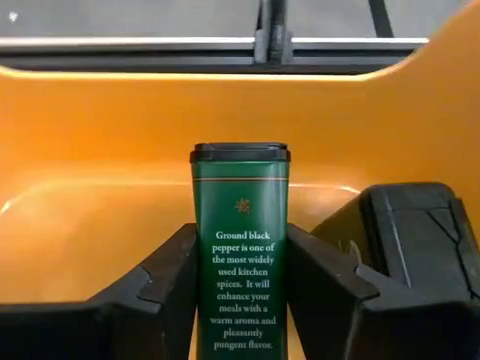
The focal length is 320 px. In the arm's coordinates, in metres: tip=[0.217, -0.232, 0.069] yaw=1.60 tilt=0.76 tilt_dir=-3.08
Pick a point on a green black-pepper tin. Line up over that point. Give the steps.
Green black-pepper tin: pixel (240, 249)
Where the gripper would land: (244, 236)
Gap right in the image ≈ -0.002 m
Gap up in the image ≈ -0.009 m
Image right, in the arm's axes = (cos(yaw), sin(yaw)) = (cos(1.60), sin(1.60)) = (-0.029, 1.000)
Image up, in the arm's axes = (-sin(yaw), cos(yaw)) = (-1.000, -0.029)
Move = gap right · image right + gap up · image up = -0.002 · (-0.029, 1.000) + (-0.009) · (-1.000, -0.029) = (0.009, -0.002) m
New position = tip + move = (0.217, -0.232) + (0.009, -0.002) = (0.226, -0.234) m
Length of the move = √(0.009² + (-0.002)²) = 0.009 m
Already lined up (within 0.02 m)? 0.009 < 0.02, so yes
